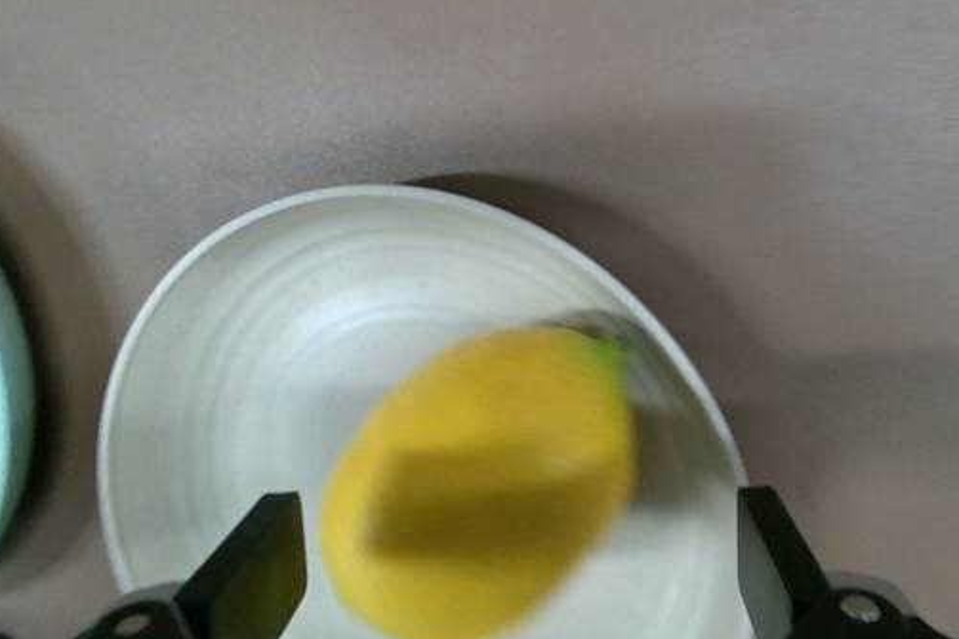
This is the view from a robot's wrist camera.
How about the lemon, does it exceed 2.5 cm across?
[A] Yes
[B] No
A
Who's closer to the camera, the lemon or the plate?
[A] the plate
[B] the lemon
B
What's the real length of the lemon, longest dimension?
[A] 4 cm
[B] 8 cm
B
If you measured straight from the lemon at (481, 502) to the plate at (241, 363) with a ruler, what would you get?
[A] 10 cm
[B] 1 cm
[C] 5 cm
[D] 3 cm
A
